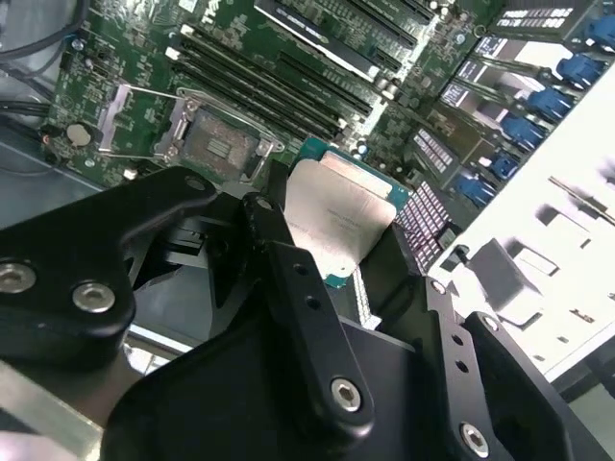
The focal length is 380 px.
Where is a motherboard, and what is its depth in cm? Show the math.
Location: (212, 86)
Endpoints: (55, 94), (440, 94)
Apparent size = 440 − 55 = 385 px
Physical size ≈ 33.4 cm
Distance = focal length × physical size / apparent size = 380 × 33.4 / 385 = 33.0 cm
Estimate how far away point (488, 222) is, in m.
0.213
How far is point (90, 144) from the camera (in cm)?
34.8
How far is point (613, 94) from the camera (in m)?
0.180
